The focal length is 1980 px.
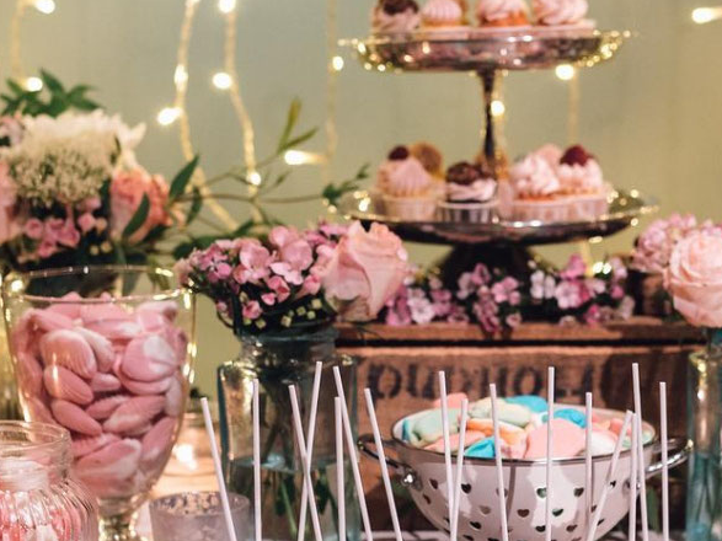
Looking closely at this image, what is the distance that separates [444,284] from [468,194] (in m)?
0.12

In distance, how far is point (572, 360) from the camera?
2.38m

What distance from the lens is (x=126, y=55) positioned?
335cm

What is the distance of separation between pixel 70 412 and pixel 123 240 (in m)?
0.30

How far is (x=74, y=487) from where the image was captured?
1984mm

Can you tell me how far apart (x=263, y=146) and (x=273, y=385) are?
122cm

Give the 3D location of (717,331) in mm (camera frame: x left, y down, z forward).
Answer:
(-405, 69, 2238)

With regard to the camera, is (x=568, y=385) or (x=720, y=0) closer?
(x=568, y=385)

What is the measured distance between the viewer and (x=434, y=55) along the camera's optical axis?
240cm

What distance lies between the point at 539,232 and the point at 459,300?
0.13 metres

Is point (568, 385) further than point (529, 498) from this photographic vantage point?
Yes

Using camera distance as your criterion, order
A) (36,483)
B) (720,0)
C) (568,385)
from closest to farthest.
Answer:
(36,483)
(568,385)
(720,0)

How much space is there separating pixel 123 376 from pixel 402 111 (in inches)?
47.8

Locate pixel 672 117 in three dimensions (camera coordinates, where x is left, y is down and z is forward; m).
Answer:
(-0.53, -0.26, 3.34)

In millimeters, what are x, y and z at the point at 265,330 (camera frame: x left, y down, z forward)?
(106, 66, 2214)

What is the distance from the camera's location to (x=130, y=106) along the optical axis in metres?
3.37

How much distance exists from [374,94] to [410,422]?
1.26 metres

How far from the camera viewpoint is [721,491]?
2217 mm

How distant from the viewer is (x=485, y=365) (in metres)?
2.40

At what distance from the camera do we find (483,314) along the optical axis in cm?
240

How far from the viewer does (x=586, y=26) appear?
8.06ft

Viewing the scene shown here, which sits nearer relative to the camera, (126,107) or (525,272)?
(525,272)

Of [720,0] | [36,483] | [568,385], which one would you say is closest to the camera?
[36,483]
